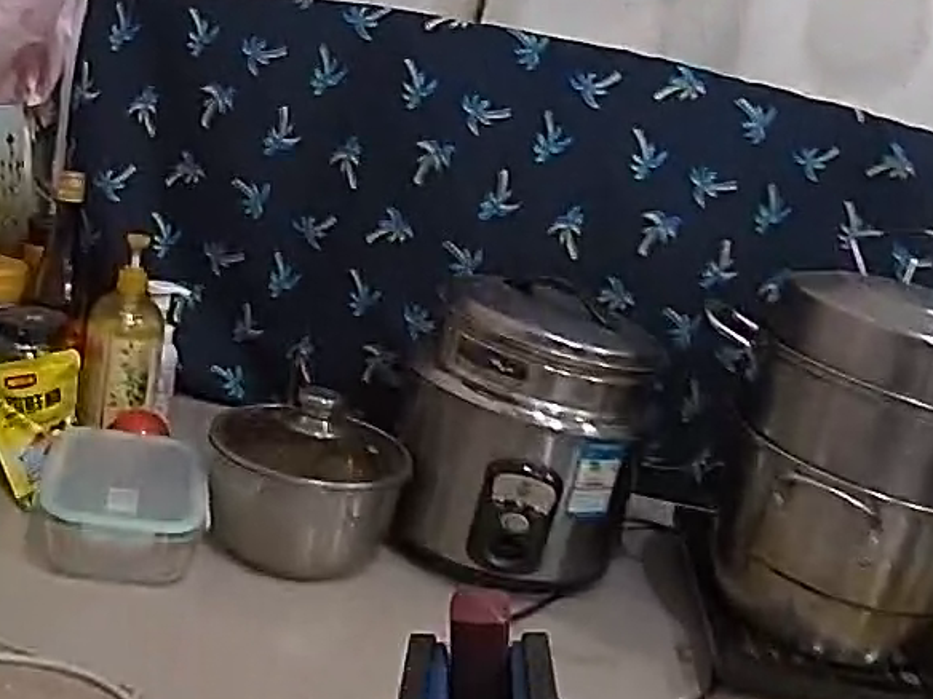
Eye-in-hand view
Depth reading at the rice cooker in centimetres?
approximately 87.3 cm
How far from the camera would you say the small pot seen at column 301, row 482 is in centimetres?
approximately 83.5 cm
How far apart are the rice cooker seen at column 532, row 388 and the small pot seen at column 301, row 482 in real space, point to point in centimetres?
approximately 22.0 cm
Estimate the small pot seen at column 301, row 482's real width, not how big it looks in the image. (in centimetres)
approximately 17.8 cm
